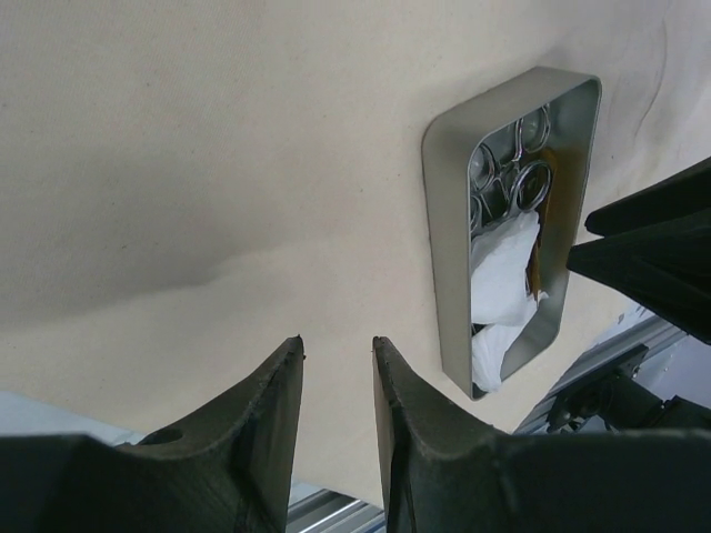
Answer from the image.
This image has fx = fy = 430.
Prompt: What's the depth to the tin at pixel <450, 222>?
Response: 205 mm.

Prompt: hey which is further back, the point at <563, 363> or the point at <384, 162>
Response: The point at <563, 363>.

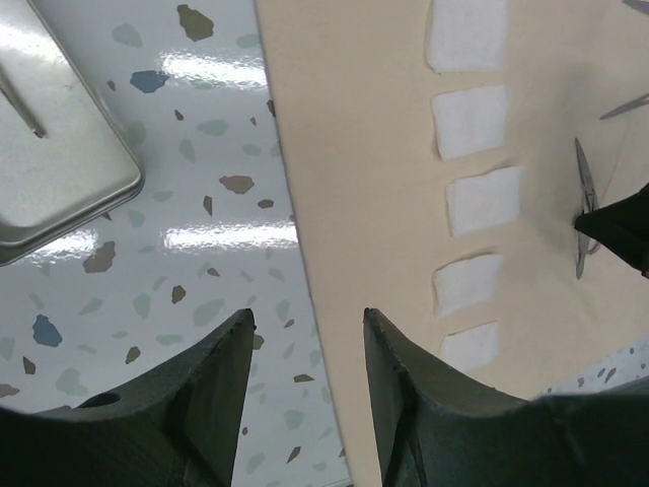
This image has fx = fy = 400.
Prompt: What's the depth to the point at <133, 355>?
Response: 251 mm.

Prompt: hey which is further back, the point at <532, 116> or the silver tin at pixel <51, 152>
Response: The point at <532, 116>.

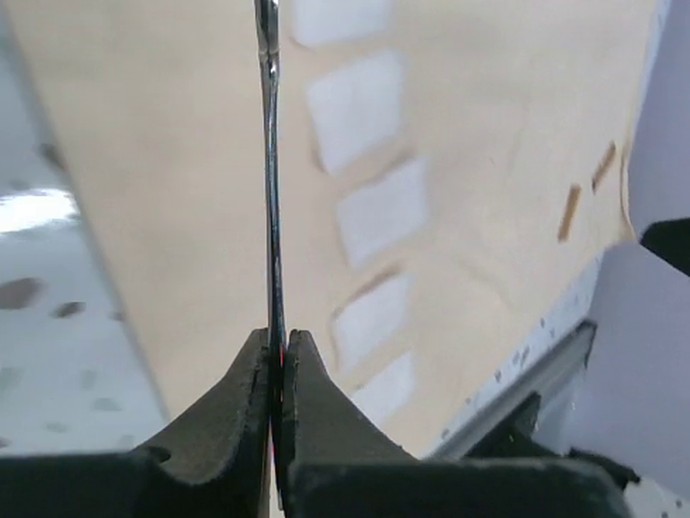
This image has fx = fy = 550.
Prompt: What's the depth to the point at <240, 31>?
Response: 216 mm.

Prompt: hey which is further back, the point at <89, 98> or the point at <366, 311>
Response: The point at <366, 311>.

